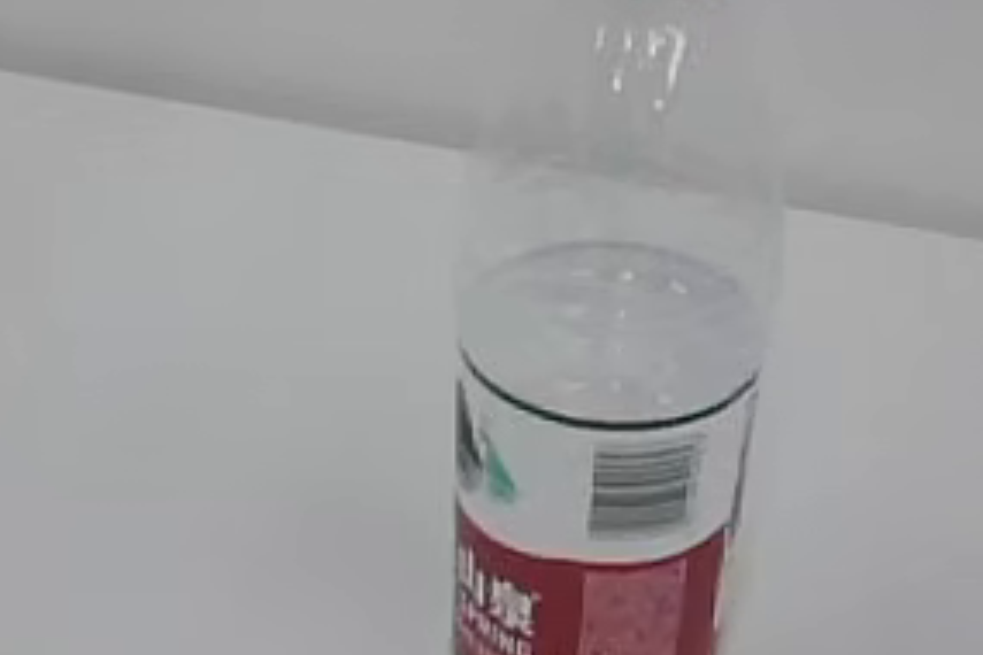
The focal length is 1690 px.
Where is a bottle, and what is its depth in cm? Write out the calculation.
Location: (622, 180)
Endpoints: (458, 317), (764, 341)
Size in pixels = √((764 - 458)² + (341 - 317)²) = 307 px
Real size ≈ 5.9 cm
Distance = focal length × real size / size in pixels = 1690 × 5.9 / 307 = 32.5 cm
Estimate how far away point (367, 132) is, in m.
0.680
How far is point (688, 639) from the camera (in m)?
0.365
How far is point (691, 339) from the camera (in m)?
0.315
